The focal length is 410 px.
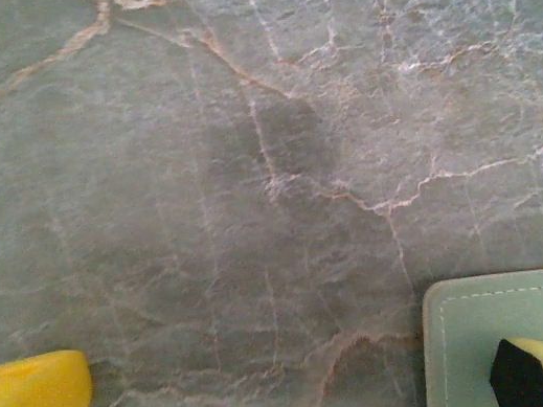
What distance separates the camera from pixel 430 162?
94 millimetres

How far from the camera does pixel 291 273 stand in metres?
0.097

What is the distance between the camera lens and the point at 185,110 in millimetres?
93

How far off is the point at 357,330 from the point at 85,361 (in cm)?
6.4

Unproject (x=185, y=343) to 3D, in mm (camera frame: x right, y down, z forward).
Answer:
(-21, 34, 99)

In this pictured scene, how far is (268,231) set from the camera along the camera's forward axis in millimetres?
96

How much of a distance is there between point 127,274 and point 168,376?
0.027 meters

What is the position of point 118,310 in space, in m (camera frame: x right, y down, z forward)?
(-0.036, 0.025, 0.098)

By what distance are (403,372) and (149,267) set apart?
0.219ft

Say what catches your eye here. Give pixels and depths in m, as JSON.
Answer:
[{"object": "green cover", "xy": [478, 322], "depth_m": 0.098}]

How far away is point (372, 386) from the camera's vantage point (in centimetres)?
10.0

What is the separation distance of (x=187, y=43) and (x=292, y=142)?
0.032 meters

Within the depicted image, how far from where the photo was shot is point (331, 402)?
10.1cm

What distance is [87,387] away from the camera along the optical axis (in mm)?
95

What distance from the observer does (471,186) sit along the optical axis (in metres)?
0.095
